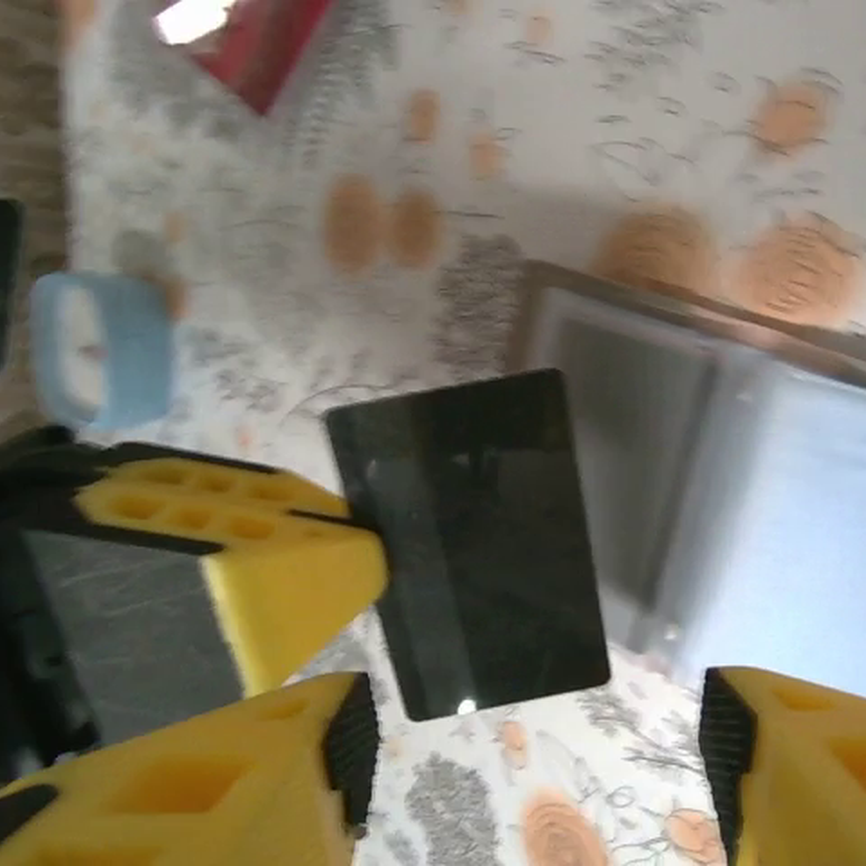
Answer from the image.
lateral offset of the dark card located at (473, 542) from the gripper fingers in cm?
Left by 1.4 cm.
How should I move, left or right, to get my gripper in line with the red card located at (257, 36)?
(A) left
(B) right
(A) left
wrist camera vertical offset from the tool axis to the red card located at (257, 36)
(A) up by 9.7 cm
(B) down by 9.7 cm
(A) up by 9.7 cm
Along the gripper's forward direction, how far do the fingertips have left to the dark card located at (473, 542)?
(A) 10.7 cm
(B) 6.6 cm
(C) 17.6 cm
(B) 6.6 cm
